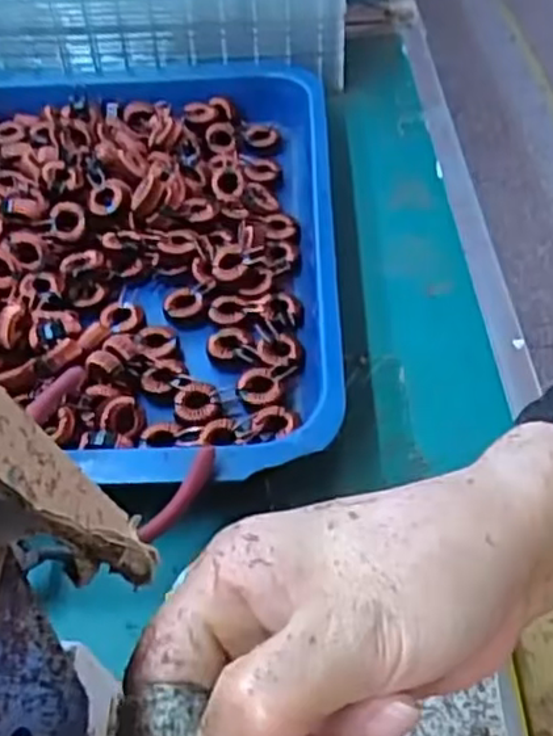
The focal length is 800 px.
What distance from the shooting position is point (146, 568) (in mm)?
225

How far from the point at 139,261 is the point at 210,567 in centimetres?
32.8

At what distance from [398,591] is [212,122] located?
18.70 inches

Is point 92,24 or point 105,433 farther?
point 92,24

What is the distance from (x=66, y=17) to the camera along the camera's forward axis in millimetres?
616

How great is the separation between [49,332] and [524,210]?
1.424 m

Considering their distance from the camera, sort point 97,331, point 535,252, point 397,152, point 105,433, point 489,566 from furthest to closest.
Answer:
point 535,252, point 397,152, point 97,331, point 105,433, point 489,566

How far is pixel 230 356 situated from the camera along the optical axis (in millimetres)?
455

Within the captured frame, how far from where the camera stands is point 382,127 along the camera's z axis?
24.50 inches

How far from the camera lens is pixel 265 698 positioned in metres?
0.175

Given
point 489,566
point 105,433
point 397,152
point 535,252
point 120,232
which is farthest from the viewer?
point 535,252

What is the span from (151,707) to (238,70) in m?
0.534

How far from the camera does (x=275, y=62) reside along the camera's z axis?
62.9 centimetres

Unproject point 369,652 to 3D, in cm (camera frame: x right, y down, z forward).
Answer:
(2.2, 6.8, 19.0)

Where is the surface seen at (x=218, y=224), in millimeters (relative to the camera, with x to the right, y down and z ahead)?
(-38, -94, 530)

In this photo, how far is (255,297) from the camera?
0.487m

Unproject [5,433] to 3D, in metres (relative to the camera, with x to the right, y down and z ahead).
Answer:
(-0.069, 0.017, 0.204)

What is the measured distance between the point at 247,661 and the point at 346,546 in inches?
1.63

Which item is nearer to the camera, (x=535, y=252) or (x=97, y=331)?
(x=97, y=331)

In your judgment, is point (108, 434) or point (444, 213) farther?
point (444, 213)

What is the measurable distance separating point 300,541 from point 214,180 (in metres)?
0.393

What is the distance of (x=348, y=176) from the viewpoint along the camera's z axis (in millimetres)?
587

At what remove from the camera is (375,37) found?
721mm
